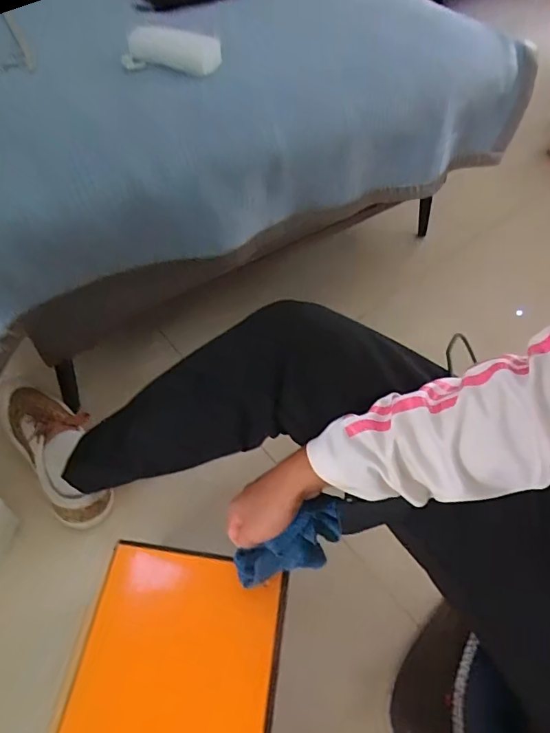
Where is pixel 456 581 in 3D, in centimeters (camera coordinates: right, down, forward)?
(17.2, 20.3, 45.5)

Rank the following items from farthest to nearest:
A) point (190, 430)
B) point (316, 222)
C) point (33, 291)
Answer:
point (316, 222)
point (190, 430)
point (33, 291)

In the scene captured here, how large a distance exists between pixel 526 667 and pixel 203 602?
1.003 ft

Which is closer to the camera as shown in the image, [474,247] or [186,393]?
[186,393]

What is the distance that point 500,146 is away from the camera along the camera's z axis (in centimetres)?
98.7

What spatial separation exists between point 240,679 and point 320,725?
0.215 metres

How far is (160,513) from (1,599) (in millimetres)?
298

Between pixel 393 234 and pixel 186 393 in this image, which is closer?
pixel 186 393

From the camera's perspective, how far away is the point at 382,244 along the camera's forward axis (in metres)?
1.333

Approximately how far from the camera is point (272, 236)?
0.812m

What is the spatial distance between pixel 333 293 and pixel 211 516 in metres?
0.798

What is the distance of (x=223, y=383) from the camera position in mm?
636

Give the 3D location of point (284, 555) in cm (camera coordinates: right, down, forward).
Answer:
(0.9, 19.1, 48.7)

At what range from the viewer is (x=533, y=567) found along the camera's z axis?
0.432 m

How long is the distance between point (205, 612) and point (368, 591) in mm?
324

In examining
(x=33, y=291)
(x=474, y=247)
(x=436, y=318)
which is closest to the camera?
(x=33, y=291)

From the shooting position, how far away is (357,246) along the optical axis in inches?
51.45

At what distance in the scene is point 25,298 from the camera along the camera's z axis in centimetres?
59.1

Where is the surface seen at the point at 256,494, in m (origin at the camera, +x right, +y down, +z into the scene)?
(-0.019, 0.128, 0.481)

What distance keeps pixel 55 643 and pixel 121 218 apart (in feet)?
2.452

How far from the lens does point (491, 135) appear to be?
1.079 meters

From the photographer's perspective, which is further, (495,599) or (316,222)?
(316,222)

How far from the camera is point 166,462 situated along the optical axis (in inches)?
26.31
